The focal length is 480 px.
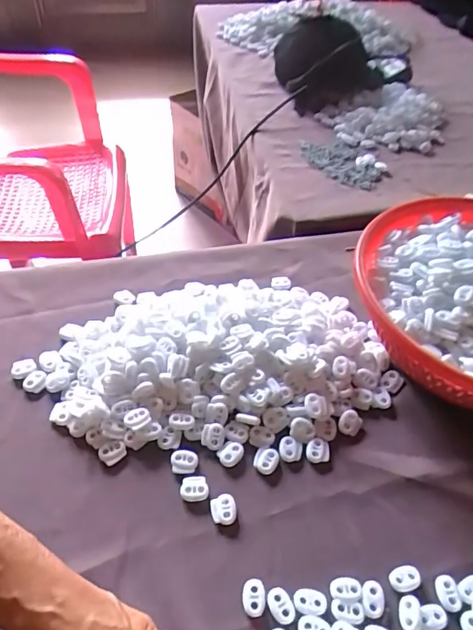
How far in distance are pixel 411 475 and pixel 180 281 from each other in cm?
30.5

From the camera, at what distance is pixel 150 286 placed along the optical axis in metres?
0.534

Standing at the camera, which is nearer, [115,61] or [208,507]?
[208,507]

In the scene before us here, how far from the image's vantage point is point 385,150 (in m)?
0.709

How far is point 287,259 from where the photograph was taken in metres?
0.572

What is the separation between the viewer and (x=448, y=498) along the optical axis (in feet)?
1.275

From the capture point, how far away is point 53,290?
52.2 centimetres

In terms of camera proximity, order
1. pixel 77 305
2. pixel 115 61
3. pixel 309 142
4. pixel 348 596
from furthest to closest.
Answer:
pixel 115 61, pixel 309 142, pixel 77 305, pixel 348 596

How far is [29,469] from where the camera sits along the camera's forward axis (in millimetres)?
390

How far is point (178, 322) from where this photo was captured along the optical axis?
0.461 meters

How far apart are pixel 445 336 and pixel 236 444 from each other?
0.652ft

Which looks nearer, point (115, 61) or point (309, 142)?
point (309, 142)

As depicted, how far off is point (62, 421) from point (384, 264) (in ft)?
1.063

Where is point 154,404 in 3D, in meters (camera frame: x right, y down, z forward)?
(-0.071, 0.078, 0.417)

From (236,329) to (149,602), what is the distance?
233 millimetres

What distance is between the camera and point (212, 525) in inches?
14.51

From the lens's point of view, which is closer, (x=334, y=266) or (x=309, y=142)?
(x=334, y=266)

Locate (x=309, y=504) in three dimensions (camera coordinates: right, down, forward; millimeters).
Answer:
(58, 151, 382)

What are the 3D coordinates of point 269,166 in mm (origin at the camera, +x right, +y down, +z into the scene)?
(48, -212, 685)

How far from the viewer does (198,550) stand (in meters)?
0.357

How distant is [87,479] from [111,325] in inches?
5.92

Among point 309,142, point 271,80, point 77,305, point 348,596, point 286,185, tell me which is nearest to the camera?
point 348,596

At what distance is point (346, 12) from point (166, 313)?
2.618ft
